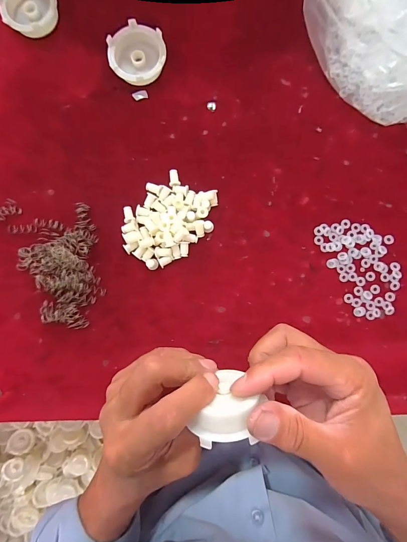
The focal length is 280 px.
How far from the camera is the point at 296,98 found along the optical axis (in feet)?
0.97

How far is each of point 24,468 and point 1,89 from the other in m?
0.84

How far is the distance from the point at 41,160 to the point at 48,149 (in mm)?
14

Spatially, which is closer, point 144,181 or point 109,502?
point 109,502

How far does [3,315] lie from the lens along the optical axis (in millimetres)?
283

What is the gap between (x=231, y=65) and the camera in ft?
0.98

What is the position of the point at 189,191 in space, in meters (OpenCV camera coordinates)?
(-0.014, -0.083, 0.290)

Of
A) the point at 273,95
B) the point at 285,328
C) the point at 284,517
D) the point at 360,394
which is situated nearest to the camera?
the point at 360,394

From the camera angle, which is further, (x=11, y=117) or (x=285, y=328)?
(x=11, y=117)

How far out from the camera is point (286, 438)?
0.16 meters

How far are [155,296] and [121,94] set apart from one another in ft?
0.71

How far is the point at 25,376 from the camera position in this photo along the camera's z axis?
11.03 inches

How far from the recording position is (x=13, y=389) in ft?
0.92

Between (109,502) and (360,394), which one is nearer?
(360,394)

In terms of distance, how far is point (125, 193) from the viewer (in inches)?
11.38

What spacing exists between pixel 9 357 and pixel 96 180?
202mm

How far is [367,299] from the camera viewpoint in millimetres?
284

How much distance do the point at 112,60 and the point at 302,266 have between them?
0.29m

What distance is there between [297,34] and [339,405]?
355 mm

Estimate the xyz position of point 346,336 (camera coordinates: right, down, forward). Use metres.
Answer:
(0.145, 0.067, 0.284)

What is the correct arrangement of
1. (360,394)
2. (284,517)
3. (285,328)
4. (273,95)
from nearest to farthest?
(360,394) < (285,328) < (284,517) < (273,95)

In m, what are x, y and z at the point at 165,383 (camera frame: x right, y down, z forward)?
(-0.025, 0.074, 0.183)

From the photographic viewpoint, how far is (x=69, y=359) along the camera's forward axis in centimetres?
28.1
